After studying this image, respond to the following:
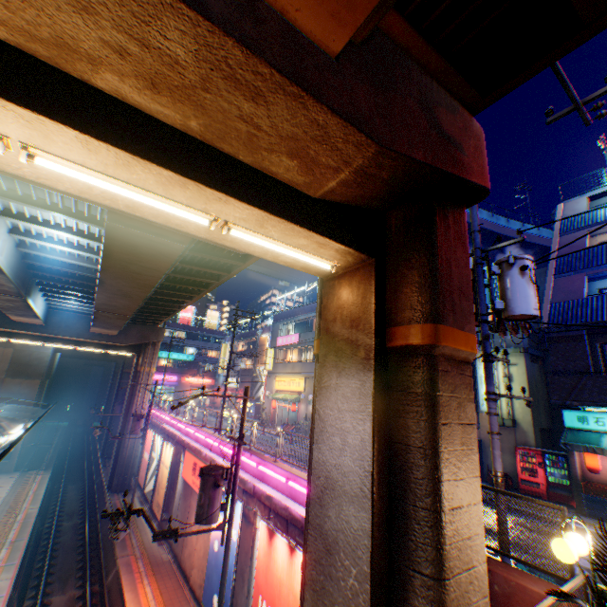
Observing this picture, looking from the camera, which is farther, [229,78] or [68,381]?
[68,381]

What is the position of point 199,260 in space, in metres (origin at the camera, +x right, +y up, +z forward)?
(-5.02, 2.09, 14.67)

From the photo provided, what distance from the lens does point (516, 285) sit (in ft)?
25.4

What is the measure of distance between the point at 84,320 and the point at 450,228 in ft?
105

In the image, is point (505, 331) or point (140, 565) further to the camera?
point (140, 565)

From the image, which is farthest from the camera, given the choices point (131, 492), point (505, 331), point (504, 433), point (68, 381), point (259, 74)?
point (68, 381)

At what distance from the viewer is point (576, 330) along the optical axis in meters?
12.8

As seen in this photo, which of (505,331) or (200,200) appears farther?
(505,331)

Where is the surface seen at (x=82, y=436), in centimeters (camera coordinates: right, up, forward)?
(-4141, -2503, 5700)

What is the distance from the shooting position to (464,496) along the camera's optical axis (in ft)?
15.2

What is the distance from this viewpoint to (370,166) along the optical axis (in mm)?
4363

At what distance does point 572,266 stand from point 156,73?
19398 millimetres

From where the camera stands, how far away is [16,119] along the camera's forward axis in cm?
316

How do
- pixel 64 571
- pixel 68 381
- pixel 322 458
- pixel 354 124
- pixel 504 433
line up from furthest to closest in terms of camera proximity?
pixel 68 381, pixel 64 571, pixel 504 433, pixel 322 458, pixel 354 124

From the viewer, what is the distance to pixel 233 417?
17031 mm

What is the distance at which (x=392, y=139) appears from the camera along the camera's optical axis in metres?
4.10

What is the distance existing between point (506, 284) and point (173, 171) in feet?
26.7

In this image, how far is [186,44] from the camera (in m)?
2.92

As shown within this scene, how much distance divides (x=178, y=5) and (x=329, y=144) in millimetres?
2013

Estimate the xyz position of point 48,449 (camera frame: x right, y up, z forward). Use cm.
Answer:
(-3424, -1958, 4081)

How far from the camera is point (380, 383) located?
17.0ft

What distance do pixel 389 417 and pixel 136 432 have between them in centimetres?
2628

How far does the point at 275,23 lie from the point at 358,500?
6.35 meters
